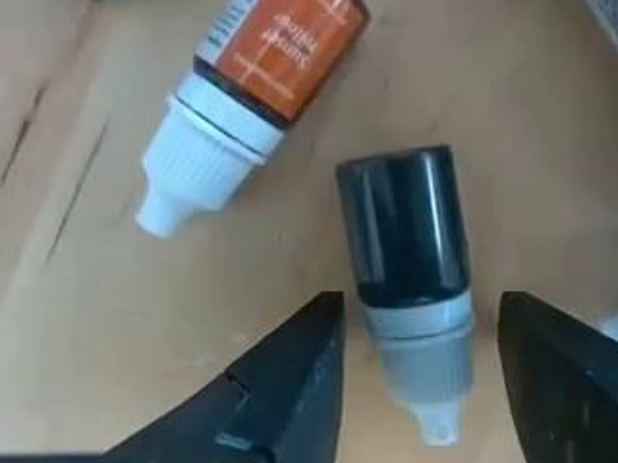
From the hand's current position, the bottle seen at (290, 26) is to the left.
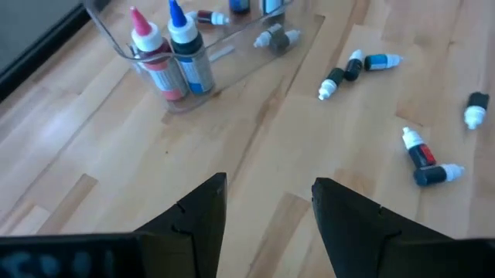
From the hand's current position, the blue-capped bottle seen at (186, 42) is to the left.
